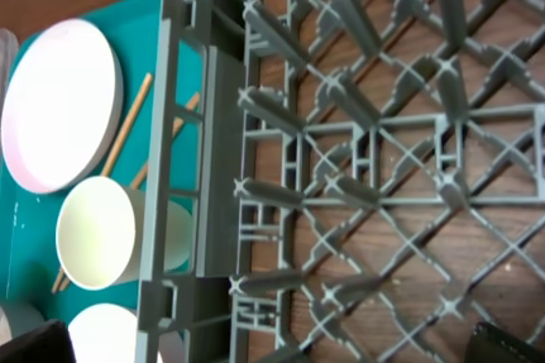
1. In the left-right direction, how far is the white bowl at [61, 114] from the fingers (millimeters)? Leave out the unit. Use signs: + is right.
-229
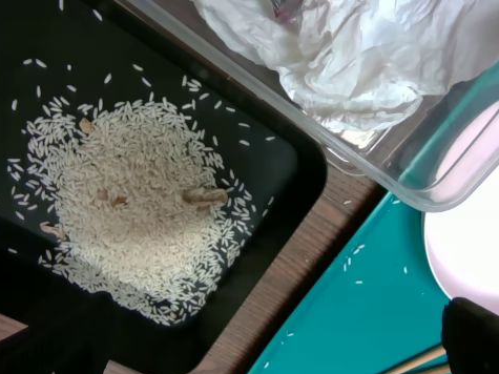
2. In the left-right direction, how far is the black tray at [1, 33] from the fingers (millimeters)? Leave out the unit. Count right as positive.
-163
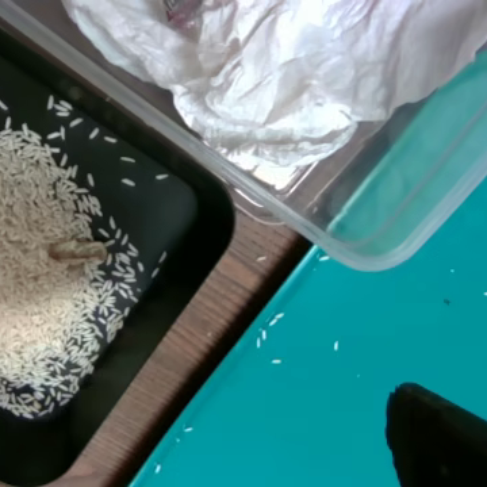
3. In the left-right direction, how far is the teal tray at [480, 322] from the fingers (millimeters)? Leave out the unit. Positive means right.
197
